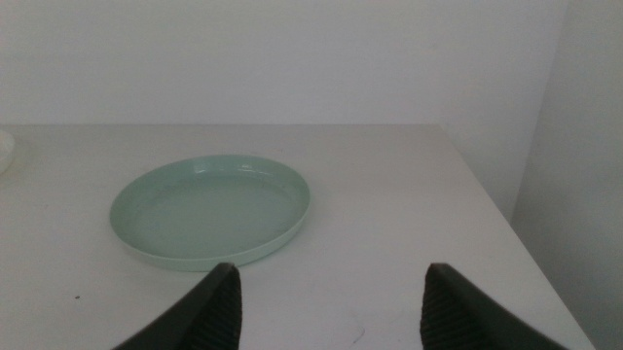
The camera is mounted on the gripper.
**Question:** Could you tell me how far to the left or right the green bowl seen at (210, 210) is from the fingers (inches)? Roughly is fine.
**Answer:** Measured left/right from the fingertips, the green bowl seen at (210, 210) sits 4 inches left.

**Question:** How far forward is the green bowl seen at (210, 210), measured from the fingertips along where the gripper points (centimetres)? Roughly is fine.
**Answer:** The gripper's remaining advance to be level with the green bowl seen at (210, 210) is 30 centimetres.

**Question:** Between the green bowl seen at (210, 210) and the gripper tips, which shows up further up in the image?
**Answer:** In the image, the green bowl seen at (210, 210) appears further up.

